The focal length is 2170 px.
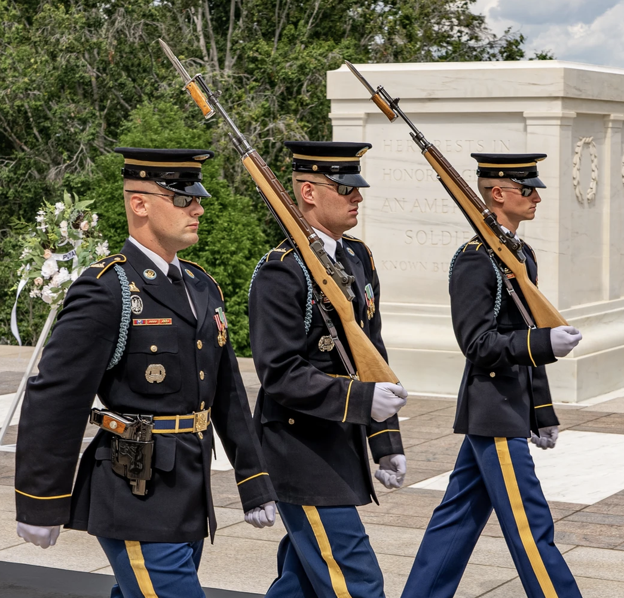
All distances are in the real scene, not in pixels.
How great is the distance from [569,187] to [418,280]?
5.02 ft

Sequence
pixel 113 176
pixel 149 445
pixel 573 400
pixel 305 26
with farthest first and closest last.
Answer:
pixel 305 26 → pixel 113 176 → pixel 573 400 → pixel 149 445

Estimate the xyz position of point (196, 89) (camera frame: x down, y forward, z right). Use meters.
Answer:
(-0.67, 7.00, -0.37)

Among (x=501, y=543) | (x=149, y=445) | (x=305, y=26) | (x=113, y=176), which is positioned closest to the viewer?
(x=149, y=445)

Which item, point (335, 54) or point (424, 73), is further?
point (335, 54)

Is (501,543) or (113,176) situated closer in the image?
(501,543)

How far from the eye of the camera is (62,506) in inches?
217

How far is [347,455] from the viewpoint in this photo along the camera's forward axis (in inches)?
259

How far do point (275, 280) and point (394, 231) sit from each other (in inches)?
472

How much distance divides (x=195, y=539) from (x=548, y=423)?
265 cm

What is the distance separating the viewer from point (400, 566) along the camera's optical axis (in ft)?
30.4

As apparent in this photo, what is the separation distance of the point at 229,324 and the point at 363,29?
13917mm

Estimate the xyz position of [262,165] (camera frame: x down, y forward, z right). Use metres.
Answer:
(-0.42, 6.89, -0.16)

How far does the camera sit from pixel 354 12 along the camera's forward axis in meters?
50.7

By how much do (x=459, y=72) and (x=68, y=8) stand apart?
35238 millimetres

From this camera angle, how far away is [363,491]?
21.6ft

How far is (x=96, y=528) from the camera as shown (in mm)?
5595

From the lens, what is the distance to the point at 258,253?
136ft

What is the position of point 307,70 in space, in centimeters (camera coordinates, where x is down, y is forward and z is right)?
(-480, 4562, -9)

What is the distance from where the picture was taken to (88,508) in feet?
18.7

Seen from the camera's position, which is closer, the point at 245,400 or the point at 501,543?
the point at 245,400

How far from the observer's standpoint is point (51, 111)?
157ft

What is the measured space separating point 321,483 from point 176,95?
135 ft
